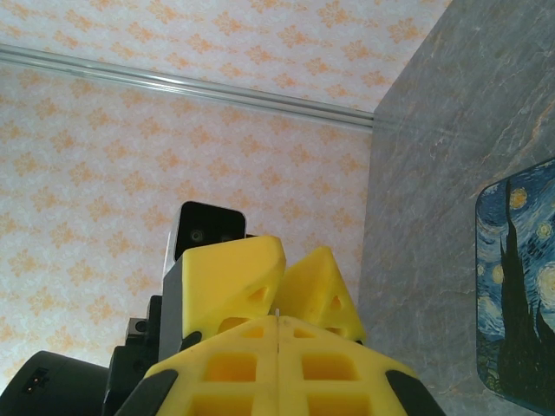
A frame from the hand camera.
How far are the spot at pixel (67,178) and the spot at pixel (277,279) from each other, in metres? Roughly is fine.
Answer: 0.82 metres
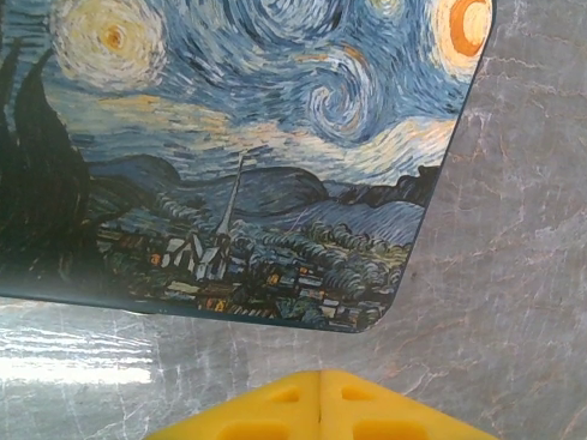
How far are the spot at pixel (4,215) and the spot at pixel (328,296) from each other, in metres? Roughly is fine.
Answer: 0.09 metres
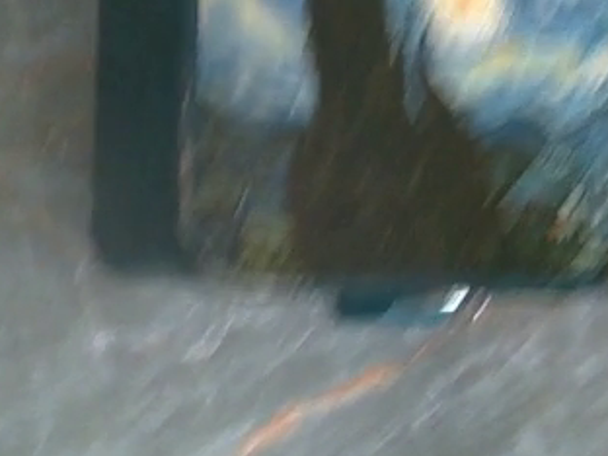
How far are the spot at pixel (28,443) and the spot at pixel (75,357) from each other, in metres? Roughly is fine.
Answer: 0.02 metres
